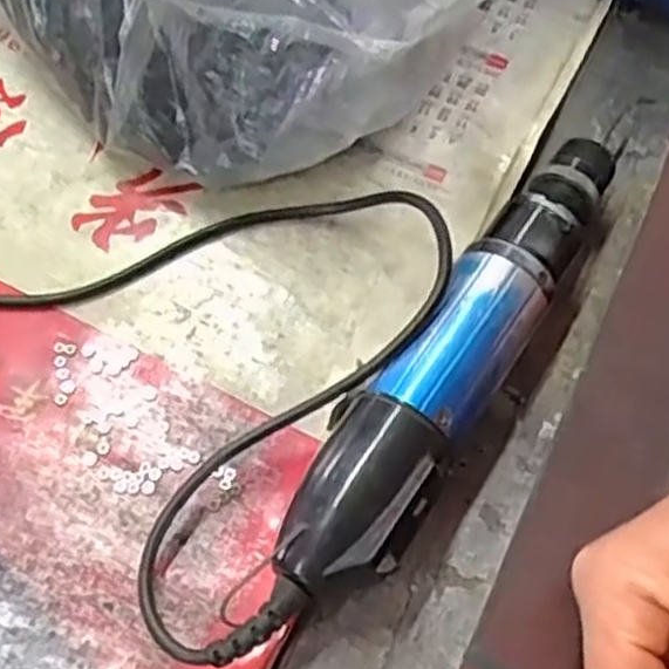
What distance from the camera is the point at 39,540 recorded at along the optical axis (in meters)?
0.31

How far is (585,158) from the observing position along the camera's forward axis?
1.202 ft

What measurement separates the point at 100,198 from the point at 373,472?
0.563 feet

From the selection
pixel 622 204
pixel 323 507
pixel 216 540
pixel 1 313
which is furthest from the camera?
pixel 622 204

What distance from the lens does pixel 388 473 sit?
29.5 cm

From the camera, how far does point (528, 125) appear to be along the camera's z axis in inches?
15.86

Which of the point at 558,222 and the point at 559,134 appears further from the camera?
the point at 559,134

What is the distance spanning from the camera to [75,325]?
350mm

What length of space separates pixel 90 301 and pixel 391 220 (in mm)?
127

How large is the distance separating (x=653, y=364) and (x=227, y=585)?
0.597ft

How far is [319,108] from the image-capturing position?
0.33 m

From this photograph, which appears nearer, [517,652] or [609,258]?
[517,652]

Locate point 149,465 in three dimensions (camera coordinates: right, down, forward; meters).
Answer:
(-0.068, 0.048, 0.328)

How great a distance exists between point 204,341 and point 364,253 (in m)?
0.08

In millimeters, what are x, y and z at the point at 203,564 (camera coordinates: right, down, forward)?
(-46, 80, 315)

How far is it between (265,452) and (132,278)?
0.09 meters

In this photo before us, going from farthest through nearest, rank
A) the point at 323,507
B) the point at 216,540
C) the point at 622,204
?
the point at 622,204, the point at 216,540, the point at 323,507

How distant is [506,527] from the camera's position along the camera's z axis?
330 millimetres

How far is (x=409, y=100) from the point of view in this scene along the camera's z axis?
0.34 m

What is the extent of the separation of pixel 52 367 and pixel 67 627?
9.7 centimetres

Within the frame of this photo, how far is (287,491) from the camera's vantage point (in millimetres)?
328

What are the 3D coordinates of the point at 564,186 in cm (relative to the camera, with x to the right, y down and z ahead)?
(8.9, -5.7, 36.1)

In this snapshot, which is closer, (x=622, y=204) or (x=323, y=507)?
(x=323, y=507)
